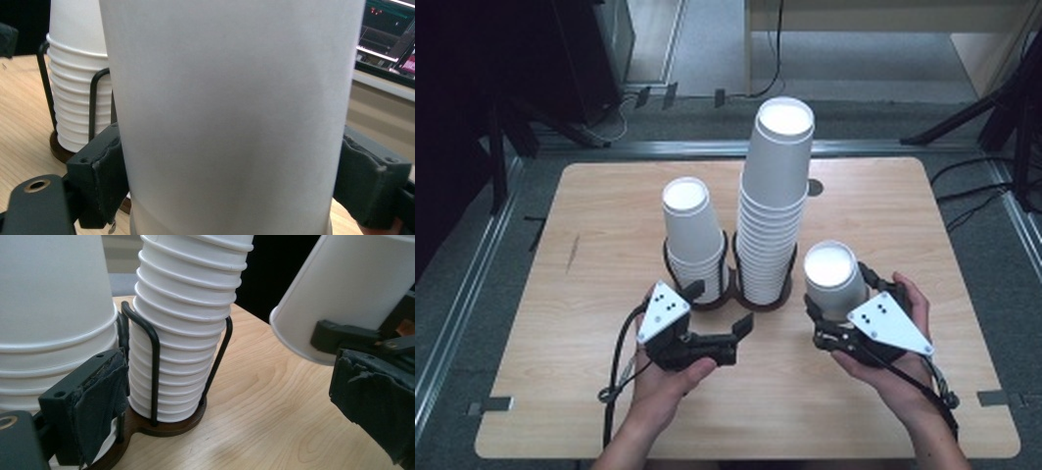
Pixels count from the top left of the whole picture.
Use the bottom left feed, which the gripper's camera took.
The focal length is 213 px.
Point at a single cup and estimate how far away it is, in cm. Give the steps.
Position in the image: (352, 294)
Edges: (305, 262), (387, 315)
Apparent size = sqrt((387 - 305)**2 + (315 - 262)**2) = 98 px
True size ~ 6.8 cm
Depth = focal length * true size / apparent size = 213 * 6.8 / 98 = 14.8 cm
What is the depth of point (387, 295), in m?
0.14
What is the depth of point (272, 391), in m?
0.34
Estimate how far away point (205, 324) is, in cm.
17.1
